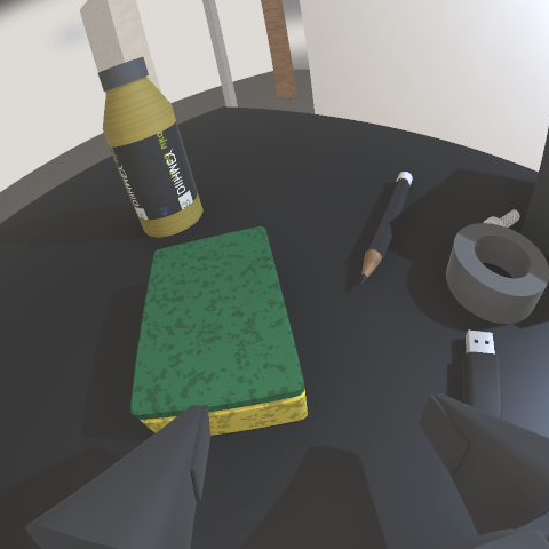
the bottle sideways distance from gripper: 82 millimetres left
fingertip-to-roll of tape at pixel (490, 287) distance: 93 millimetres
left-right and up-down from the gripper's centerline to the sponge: 32 millimetres left / 10 millimetres up
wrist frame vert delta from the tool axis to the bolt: 52 millimetres up
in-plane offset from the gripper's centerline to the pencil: 55 millimetres right / 42 millimetres up
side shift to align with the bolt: 133 millimetres right
